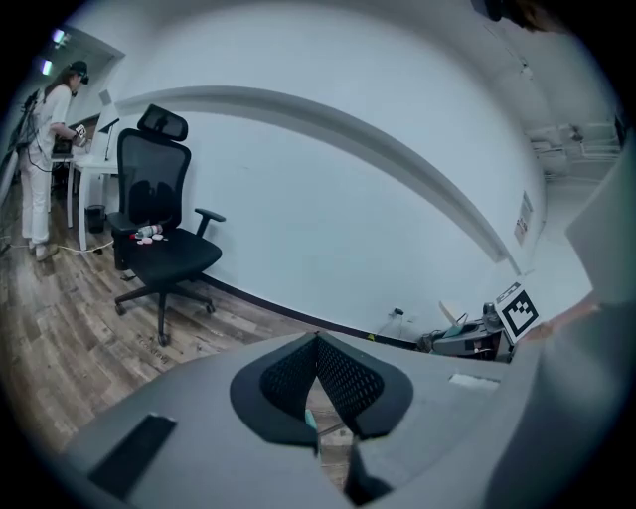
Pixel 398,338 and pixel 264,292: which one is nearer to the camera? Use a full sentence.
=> Between pixel 264,292 and pixel 398,338, the nearer to the camera turns out to be pixel 264,292.
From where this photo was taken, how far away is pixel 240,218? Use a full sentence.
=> The distance from the camera to pixel 240,218 is 38.9 inches.
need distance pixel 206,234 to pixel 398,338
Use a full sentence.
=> The segment joining pixel 206,234 and pixel 398,338 has a length of 81.0 inches.
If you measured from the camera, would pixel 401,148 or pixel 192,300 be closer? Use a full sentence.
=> In the depth comparison of pixel 401,148 and pixel 192,300, the closer one is pixel 401,148.
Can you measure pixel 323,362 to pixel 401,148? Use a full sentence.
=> Going straight from pixel 323,362 to pixel 401,148 covers 44.3 inches.
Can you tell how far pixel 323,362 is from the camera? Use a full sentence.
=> In camera coordinates, pixel 323,362 has a depth of 3.7 inches.
